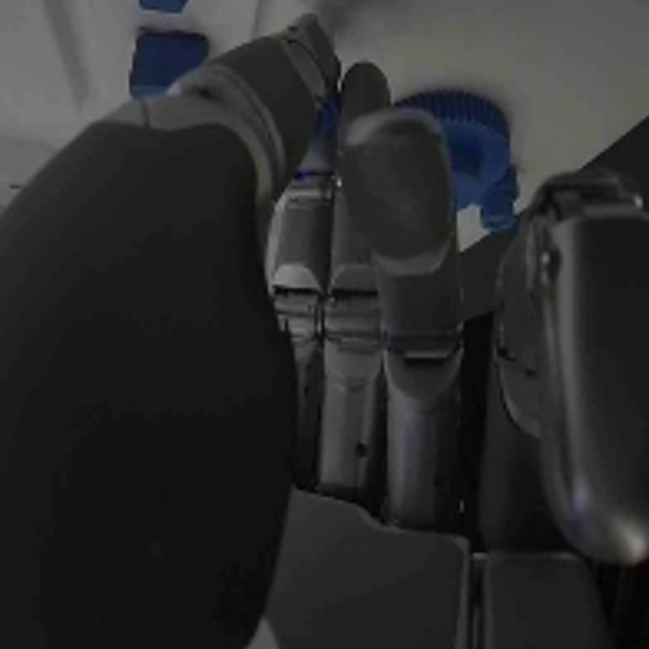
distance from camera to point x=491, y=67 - 14 centimetres
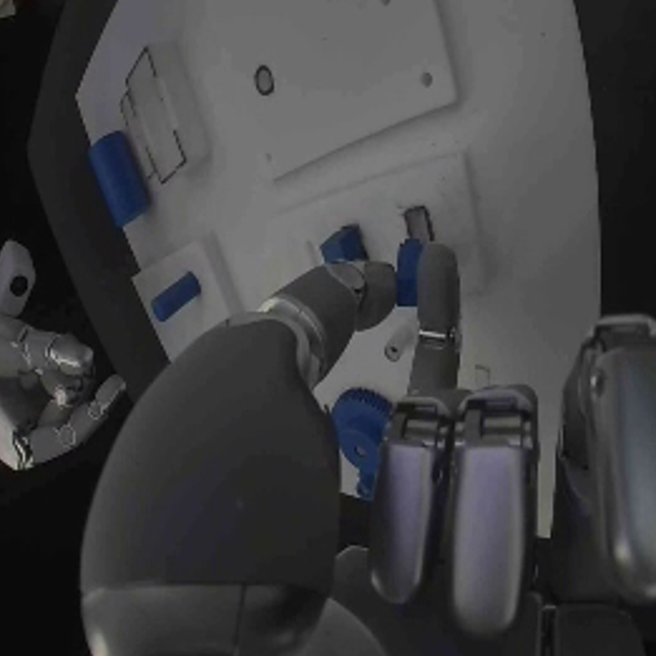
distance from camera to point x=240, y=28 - 15 centimetres
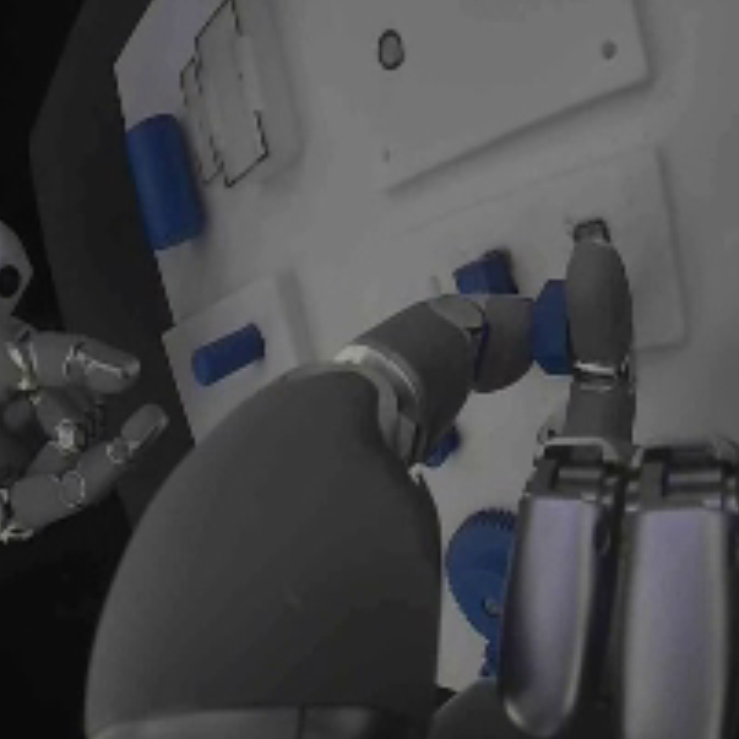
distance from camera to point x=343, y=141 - 22 centimetres
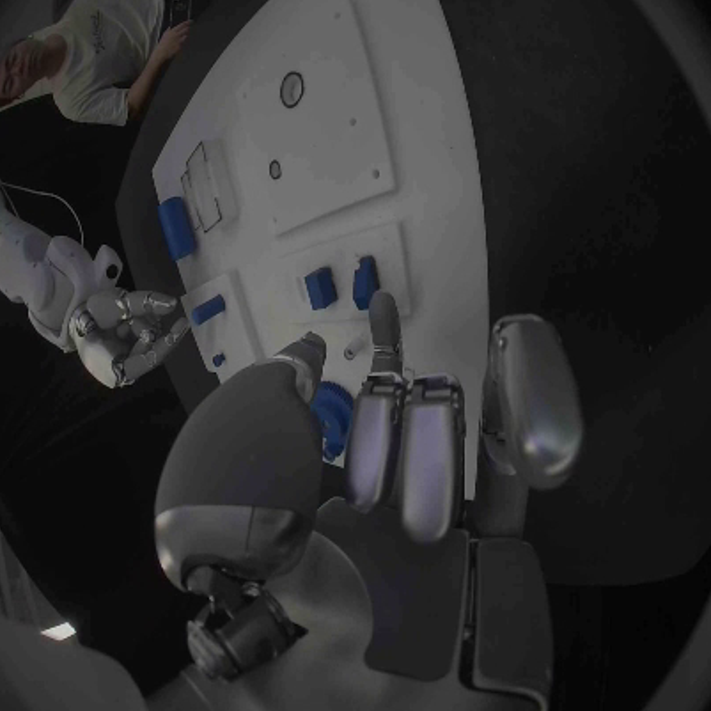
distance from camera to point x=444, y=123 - 11 centimetres
